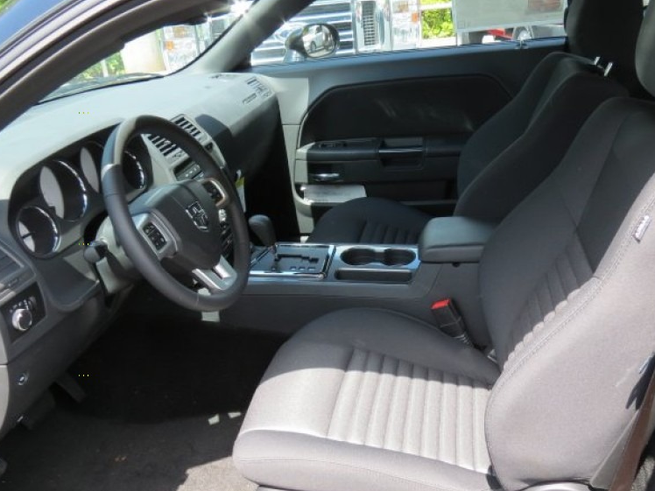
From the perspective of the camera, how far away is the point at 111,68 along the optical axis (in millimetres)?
2484

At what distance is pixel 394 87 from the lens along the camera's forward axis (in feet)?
10.4

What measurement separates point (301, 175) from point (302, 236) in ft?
0.95

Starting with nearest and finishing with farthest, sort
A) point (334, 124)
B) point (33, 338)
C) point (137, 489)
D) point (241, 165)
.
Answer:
1. point (33, 338)
2. point (137, 489)
3. point (241, 165)
4. point (334, 124)

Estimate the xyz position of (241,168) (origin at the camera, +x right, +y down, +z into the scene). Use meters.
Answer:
(-0.33, -0.30, 2.75)

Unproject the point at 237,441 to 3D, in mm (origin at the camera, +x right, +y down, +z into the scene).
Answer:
(-181, 396, 1411)

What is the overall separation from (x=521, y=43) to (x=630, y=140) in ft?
6.49

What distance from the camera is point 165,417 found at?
2.18m

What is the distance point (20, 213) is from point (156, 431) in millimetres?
909

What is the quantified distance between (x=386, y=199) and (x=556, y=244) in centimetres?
137

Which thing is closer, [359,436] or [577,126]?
[359,436]

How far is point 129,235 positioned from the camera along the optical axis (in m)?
1.41

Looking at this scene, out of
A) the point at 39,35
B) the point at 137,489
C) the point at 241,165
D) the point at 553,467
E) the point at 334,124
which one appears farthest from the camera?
the point at 334,124

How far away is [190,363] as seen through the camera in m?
2.20

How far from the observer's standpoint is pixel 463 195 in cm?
218

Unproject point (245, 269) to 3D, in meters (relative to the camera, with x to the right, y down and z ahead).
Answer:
(-0.20, 0.06, 1.76)

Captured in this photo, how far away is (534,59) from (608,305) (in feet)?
7.29

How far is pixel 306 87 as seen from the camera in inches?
129

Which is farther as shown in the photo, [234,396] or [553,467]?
[234,396]

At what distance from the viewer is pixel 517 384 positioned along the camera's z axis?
1194mm

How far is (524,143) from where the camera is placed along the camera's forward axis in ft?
6.92

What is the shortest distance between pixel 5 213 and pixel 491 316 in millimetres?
1075

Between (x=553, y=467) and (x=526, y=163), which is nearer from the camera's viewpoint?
(x=553, y=467)
